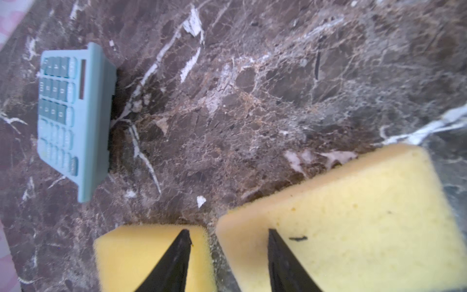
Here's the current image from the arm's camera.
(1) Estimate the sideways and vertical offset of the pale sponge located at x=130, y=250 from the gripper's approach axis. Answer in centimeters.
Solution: left by 8.3; down by 4.9
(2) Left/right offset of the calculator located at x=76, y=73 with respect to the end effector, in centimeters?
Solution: left by 14.2
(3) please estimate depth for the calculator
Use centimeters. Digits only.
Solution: 15.3
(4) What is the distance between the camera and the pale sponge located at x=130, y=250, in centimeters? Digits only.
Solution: 13.9
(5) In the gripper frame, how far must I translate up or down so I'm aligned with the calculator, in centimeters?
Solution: up by 7.5
